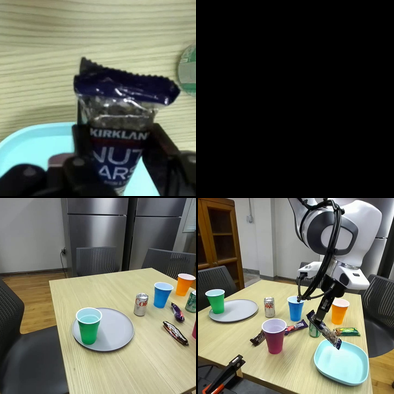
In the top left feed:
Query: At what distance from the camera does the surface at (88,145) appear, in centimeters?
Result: 14.3 centimeters
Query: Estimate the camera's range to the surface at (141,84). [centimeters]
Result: 15.9 centimeters
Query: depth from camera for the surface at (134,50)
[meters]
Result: 0.331 meters
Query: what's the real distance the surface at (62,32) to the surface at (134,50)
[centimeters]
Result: 7.1 centimeters
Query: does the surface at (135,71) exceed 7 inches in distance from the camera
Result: Yes
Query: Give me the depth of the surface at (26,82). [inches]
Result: 12.5 inches
